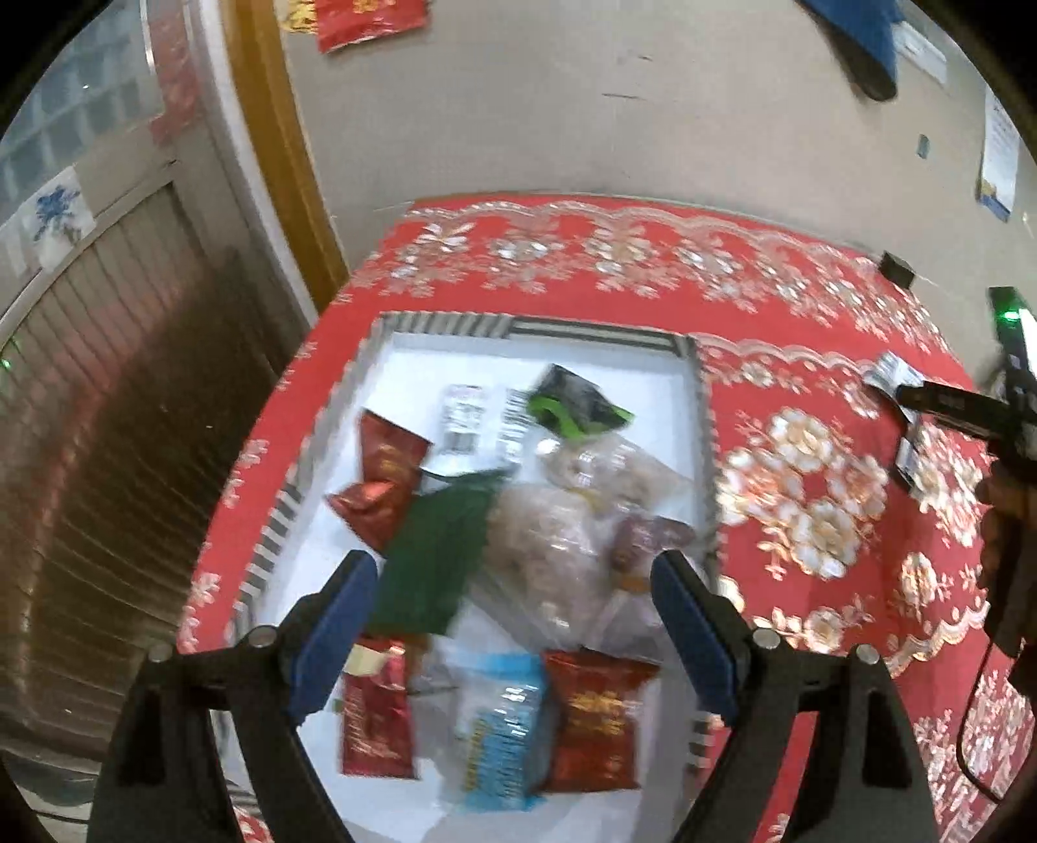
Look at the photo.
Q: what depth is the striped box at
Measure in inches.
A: 8.2 inches
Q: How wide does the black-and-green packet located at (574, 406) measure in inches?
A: 1.9 inches
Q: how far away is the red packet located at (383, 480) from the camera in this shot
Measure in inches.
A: 7.6 inches
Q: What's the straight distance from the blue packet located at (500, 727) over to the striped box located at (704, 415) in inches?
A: 7.5 inches
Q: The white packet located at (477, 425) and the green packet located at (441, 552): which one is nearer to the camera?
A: the green packet
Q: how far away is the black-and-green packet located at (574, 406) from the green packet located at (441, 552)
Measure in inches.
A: 4.0 inches
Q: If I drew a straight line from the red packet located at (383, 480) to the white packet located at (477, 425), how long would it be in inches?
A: 2.4 inches
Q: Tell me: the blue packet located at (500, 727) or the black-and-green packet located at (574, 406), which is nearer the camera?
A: the blue packet
